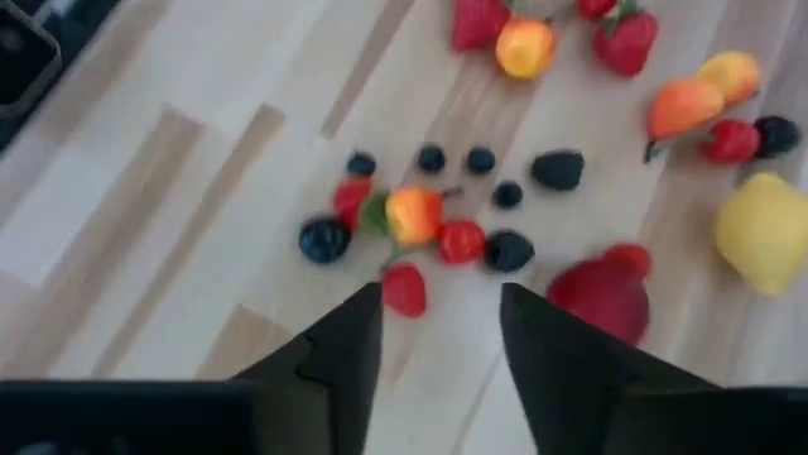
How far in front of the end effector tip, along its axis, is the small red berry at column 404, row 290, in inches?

Around 3.2 in forward.

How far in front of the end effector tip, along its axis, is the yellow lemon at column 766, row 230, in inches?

Around 3.8 in forward.

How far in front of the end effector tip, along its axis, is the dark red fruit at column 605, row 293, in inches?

Around 2.7 in forward.

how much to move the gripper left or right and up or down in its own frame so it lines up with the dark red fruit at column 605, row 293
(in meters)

The sideways and vertical offset from the gripper's axis to the dark red fruit at column 605, row 293 is 0.080 m right and 0.037 m down.

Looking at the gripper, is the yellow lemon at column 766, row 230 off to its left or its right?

It's right for the yellow lemon at column 766, row 230.

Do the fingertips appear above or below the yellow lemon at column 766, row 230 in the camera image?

In the camera image, the fingertips are below the yellow lemon at column 766, row 230.

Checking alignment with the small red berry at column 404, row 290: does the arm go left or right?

Pretty sure it's left.

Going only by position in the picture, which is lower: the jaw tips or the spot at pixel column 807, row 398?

In the picture, the spot at pixel column 807, row 398 appears lower than the jaw tips.

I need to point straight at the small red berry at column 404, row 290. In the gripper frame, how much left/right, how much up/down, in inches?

The gripper should go 0.4 in left and 1.6 in down.

